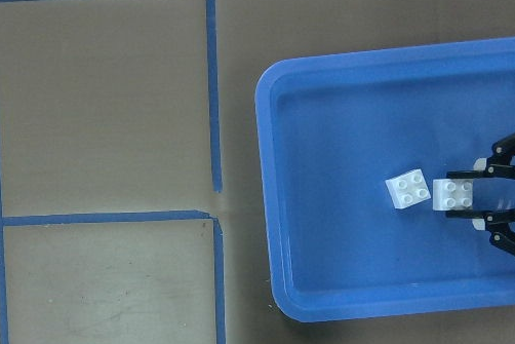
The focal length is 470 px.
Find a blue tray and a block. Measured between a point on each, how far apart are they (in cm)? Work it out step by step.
Blue tray: at (350, 120), depth ≈ 50.3 cm
Block: at (407, 189), depth ≈ 48.6 cm
Offset in the image plane ≈ 9.2 cm
Depth offset = 50.3 - 48.6 = 1.7 cm
Distance = √(offset in the image plane² + depth offset²) = √(9.2² + 1.7²) = 9.4 cm
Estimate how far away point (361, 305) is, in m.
0.48
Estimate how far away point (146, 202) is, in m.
0.52
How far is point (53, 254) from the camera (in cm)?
52.2
